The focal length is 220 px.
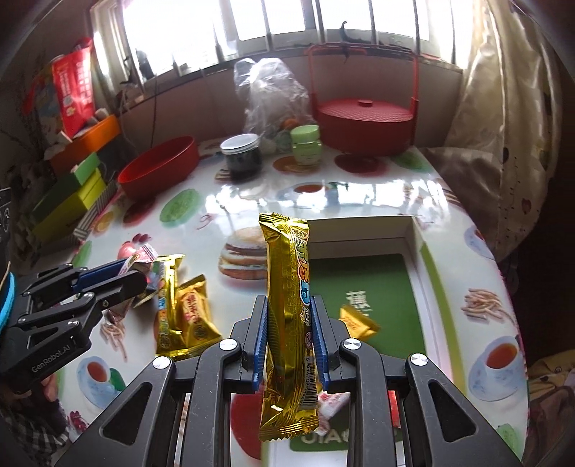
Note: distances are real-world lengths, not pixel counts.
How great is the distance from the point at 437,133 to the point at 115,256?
0.872m

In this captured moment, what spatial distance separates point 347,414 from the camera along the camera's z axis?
131 mm

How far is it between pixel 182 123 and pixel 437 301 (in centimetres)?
73.0

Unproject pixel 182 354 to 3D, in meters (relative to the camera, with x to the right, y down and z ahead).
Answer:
(-0.097, 0.102, 0.171)

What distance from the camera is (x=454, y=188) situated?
0.455 m

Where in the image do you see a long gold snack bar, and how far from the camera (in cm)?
[288, 317], 10.3 cm

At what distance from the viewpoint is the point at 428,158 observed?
0.522m

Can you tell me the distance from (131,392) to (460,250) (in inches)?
12.27

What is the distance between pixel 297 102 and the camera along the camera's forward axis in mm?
380

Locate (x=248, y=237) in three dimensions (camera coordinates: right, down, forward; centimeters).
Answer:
(-4.8, -0.9, 27.7)

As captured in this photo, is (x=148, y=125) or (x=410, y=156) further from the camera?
(x=148, y=125)

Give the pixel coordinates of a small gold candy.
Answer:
(357,320)

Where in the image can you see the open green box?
[416, 234]

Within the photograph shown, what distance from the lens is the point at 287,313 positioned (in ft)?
0.340

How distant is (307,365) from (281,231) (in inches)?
2.92

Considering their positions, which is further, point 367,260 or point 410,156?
point 410,156

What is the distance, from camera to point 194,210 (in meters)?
0.336

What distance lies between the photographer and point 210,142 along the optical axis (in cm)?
55.4

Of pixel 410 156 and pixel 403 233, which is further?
pixel 410 156

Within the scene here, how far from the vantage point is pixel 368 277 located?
0.211m
